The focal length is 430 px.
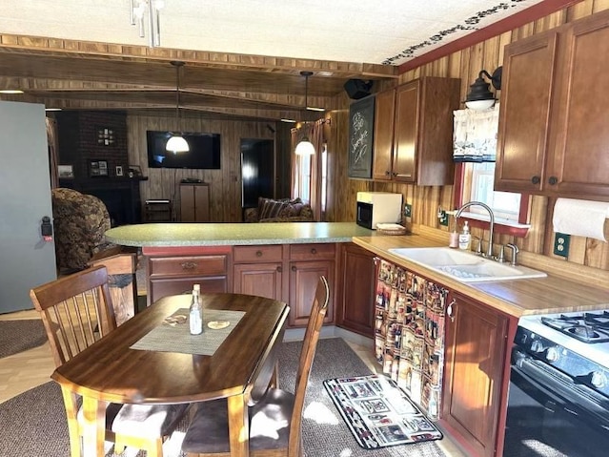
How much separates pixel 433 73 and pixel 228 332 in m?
2.70

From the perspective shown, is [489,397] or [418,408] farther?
[418,408]

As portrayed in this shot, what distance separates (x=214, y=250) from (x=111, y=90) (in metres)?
3.25

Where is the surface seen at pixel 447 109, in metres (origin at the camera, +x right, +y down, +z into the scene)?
(1.03, -0.86, 3.11)

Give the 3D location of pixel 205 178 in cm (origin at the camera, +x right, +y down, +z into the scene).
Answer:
(-231, -116, 1001)

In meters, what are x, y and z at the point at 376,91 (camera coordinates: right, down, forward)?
(0.74, -1.40, 4.38)

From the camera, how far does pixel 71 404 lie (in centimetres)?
155

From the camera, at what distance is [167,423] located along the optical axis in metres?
1.67

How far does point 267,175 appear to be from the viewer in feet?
33.3

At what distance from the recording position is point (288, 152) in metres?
9.33

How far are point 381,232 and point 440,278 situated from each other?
143cm

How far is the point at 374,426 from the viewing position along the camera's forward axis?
2483 mm

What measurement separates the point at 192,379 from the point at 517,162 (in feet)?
6.02

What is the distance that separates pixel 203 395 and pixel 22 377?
242 cm

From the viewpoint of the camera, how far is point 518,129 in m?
2.16

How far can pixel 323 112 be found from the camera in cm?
616

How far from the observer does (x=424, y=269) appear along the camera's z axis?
2460 mm

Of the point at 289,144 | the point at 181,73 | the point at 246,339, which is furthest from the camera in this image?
the point at 289,144

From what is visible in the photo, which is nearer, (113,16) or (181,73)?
(113,16)

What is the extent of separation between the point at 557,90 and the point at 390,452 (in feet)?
6.40

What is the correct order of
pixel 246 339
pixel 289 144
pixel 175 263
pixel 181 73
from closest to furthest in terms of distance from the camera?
pixel 246 339
pixel 175 263
pixel 181 73
pixel 289 144

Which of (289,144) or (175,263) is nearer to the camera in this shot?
(175,263)

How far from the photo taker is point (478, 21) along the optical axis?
2.71 meters
